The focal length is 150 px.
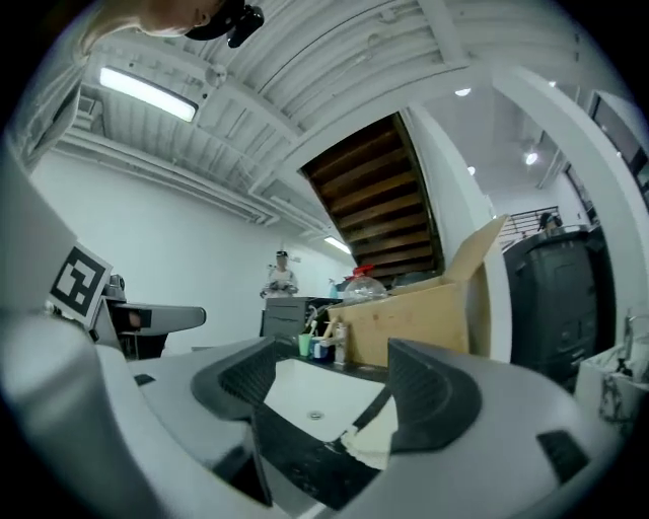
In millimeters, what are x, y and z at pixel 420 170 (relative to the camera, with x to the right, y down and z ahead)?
(1265, -1251, 1713)

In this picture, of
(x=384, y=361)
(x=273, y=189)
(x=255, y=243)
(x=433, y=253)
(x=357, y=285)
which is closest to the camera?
(x=384, y=361)

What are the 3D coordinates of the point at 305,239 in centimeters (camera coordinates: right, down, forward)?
(-53.2, -57.1, 375.8)

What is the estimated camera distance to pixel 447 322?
38.7 centimetres

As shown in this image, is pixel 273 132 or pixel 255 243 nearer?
pixel 273 132

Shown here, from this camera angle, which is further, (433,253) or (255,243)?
(255,243)

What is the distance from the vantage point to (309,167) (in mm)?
1923

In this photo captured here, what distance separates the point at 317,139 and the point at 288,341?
6.128 feet

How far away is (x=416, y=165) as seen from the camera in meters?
1.390

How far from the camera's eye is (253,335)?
227.4 centimetres

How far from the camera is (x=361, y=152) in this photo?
1.519 metres

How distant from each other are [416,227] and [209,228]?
3.102m

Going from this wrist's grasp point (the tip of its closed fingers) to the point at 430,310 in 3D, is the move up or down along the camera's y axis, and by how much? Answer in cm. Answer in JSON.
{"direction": "down", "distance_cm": 10.0}

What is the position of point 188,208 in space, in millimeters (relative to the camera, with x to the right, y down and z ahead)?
(-2080, -815, 1756)

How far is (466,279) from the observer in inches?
14.18

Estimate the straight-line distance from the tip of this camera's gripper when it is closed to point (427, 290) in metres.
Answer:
0.465

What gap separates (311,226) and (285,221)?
70.2cm

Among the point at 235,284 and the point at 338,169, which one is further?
the point at 235,284

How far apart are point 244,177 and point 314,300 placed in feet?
7.364

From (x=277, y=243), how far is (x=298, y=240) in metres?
0.627

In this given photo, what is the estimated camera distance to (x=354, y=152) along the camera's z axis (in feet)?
4.997

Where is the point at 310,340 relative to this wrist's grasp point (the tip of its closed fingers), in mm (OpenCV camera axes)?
(-67, 295, 538)

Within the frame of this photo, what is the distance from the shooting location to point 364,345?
56.2 centimetres

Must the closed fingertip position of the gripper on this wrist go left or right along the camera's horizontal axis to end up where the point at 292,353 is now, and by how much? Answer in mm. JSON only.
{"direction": "left", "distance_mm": 168}

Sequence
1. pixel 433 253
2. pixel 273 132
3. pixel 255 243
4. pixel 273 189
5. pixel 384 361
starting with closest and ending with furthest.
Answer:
pixel 384 361 → pixel 273 132 → pixel 433 253 → pixel 273 189 → pixel 255 243

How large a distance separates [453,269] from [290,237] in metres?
3.162

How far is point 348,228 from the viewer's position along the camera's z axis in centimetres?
235.9
